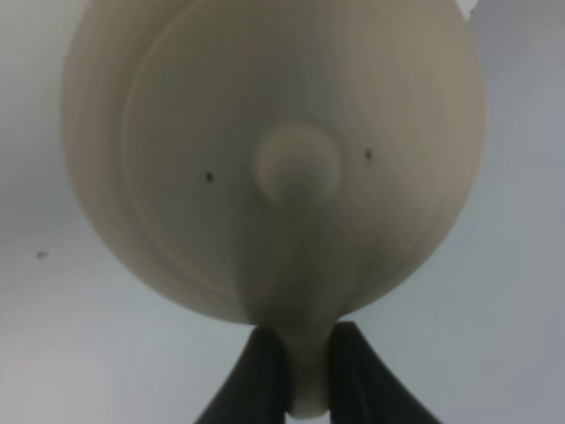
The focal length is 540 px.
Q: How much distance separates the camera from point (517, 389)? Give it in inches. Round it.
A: about 13 inches
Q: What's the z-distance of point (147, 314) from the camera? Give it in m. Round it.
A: about 0.28 metres
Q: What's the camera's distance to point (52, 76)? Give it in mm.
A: about 174 millimetres
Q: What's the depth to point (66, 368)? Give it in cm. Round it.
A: about 28 centimetres
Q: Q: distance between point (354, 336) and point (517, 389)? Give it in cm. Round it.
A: about 26 centimetres
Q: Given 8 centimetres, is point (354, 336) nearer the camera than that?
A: no
